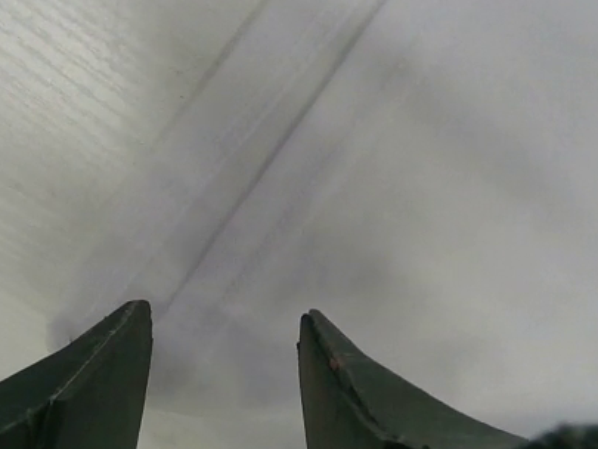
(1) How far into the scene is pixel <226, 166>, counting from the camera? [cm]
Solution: 16.1
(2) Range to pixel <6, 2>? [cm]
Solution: 13.8
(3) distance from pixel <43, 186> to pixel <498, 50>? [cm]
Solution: 12.7
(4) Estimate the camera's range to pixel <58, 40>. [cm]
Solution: 14.3
